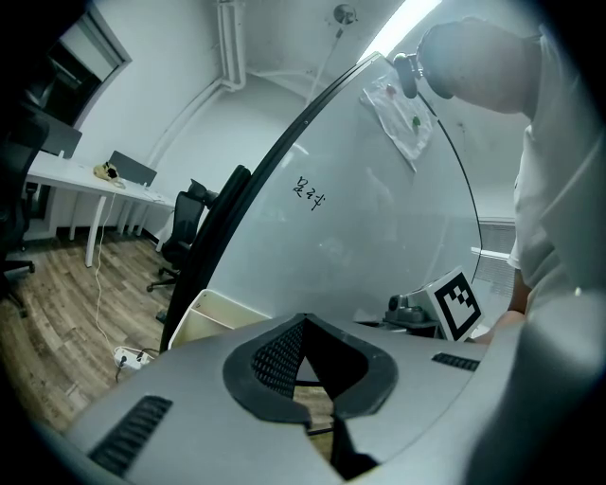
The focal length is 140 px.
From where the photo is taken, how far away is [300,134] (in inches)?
7.07

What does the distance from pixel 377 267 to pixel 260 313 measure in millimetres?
222

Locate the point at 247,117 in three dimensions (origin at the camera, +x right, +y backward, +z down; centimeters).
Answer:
(-83.4, -166.0, -190.5)

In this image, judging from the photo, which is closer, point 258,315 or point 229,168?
point 258,315

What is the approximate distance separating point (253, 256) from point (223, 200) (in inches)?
3.20

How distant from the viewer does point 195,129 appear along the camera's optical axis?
57.72 inches

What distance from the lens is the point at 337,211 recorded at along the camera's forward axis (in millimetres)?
214

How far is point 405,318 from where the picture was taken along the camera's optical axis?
0.402ft

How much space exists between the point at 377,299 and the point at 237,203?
1.017 ft

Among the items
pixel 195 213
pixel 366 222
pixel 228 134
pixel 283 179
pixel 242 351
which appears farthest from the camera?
pixel 228 134

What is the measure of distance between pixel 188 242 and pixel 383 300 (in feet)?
5.685

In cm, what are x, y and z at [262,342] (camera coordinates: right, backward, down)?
(-2.0, -6.1, 4.8)

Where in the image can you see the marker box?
(216, 318)

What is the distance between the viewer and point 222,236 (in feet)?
0.558

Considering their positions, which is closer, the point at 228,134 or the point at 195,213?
the point at 195,213

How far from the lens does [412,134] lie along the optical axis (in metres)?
0.242

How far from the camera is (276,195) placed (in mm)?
185

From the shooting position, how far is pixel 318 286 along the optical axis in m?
0.224
